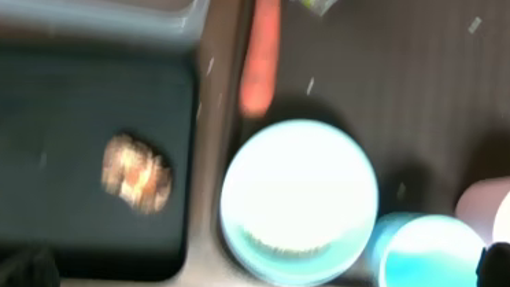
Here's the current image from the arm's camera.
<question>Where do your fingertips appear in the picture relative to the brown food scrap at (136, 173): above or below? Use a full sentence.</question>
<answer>The fingertips appear below the brown food scrap at (136, 173) in the picture.</answer>
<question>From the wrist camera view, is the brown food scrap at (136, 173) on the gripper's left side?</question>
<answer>yep</answer>
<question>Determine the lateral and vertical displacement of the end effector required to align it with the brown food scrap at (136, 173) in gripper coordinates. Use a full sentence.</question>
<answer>The sideways and vertical offset from the gripper's axis to the brown food scrap at (136, 173) is 10.9 cm to the left and 13.4 cm down.</answer>
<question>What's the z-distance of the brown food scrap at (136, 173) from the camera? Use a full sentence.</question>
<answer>Seen from the camera, the brown food scrap at (136, 173) lies at a depth of 36.4 cm.</answer>
